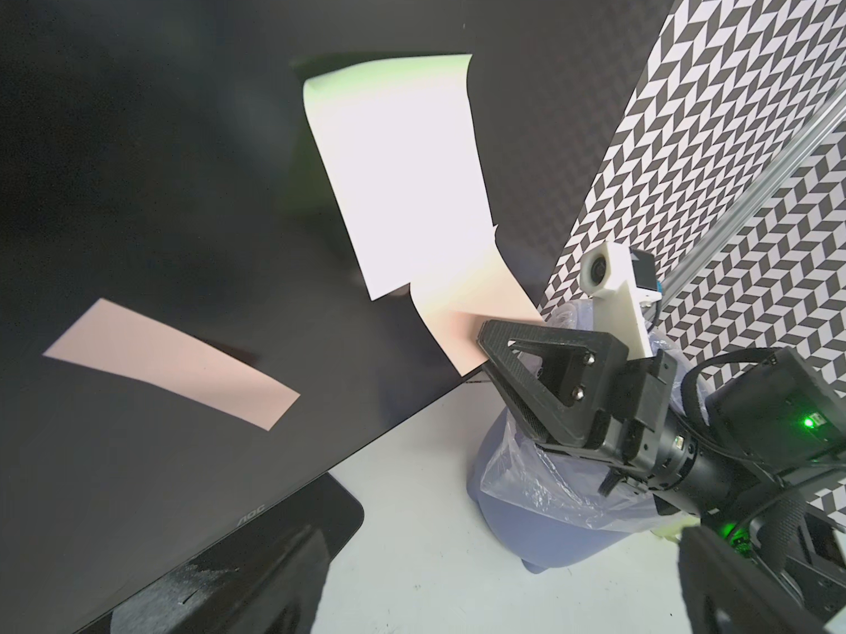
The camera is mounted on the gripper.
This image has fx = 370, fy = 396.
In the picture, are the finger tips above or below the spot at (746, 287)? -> below
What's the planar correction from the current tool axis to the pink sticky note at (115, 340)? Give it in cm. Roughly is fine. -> left 11; up 3
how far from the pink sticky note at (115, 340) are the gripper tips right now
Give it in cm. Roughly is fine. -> 12
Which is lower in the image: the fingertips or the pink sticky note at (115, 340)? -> the fingertips
